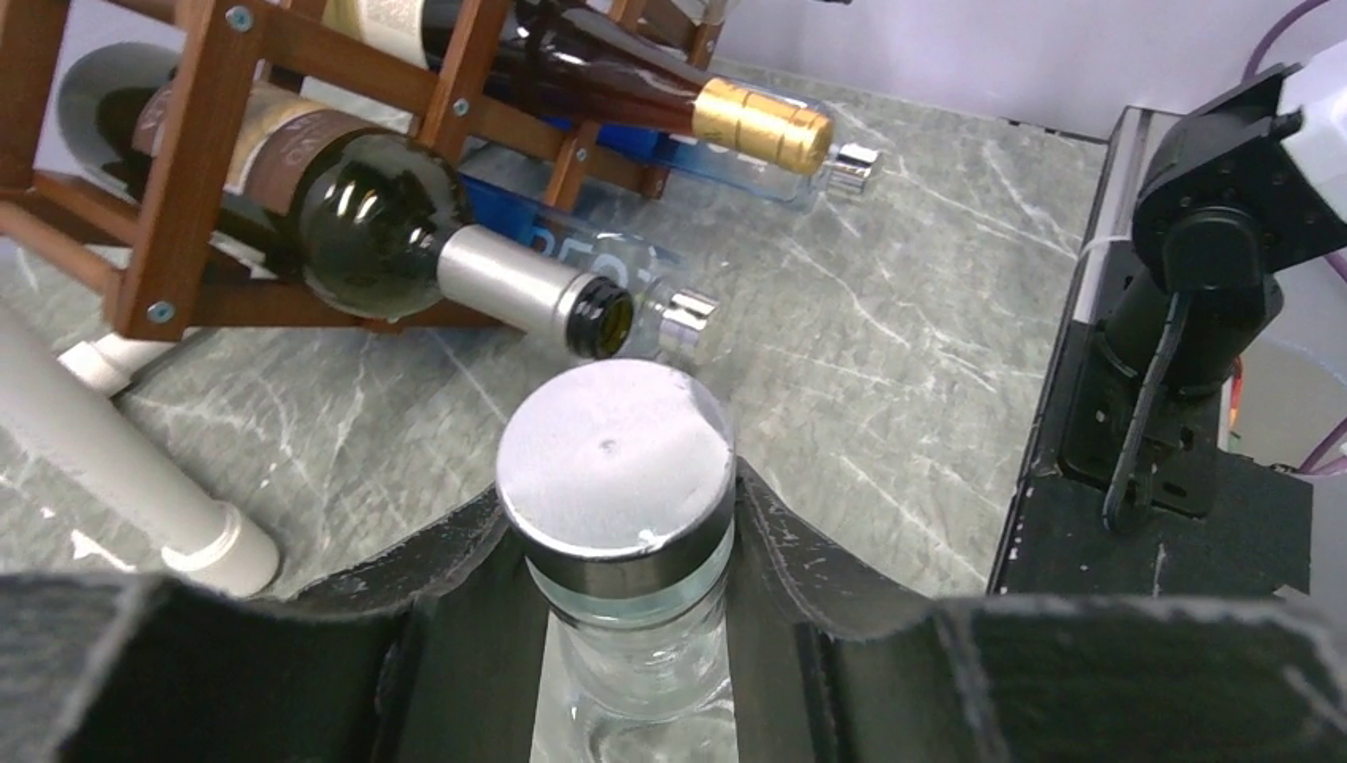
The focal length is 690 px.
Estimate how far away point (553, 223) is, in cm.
41.2
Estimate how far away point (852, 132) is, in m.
0.564
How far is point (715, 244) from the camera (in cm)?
48.4
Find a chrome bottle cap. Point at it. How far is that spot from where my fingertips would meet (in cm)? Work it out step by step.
Where the fingertips would meet: at (643, 466), depth: about 14.9 cm
Chrome bottle cap: at (615, 457), depth: about 8.9 cm
Ahead = object depth - fingertip depth = 8.9 - 14.9 = -6.0 cm
Right of the fingertips: about -0.1 cm
Down from the fingertips: about -0.8 cm
Straight-line distance = sqrt(ahead^2 + right^2 + down^2) = sqrt((-6.0)^2 + (-0.1)^2 + (-0.8)^2) = 6.1 cm
